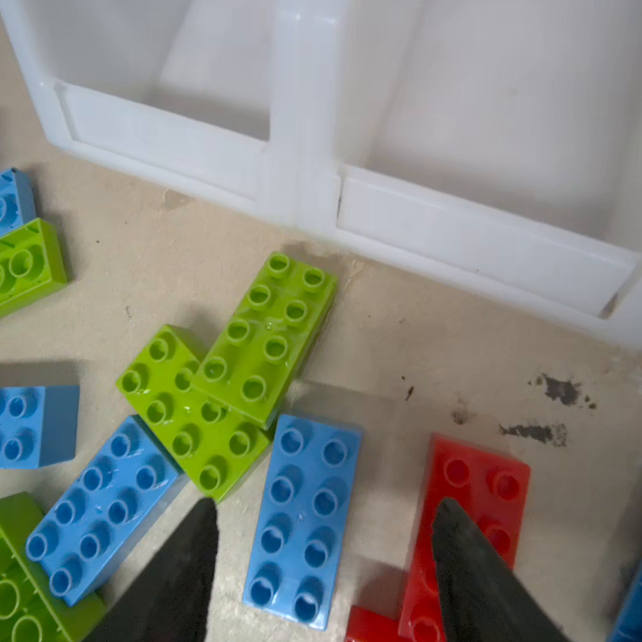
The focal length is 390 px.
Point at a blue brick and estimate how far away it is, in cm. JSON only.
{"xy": [303, 566], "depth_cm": 13.9}
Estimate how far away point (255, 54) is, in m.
0.192
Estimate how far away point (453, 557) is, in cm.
8.3
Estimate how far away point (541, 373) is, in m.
0.151
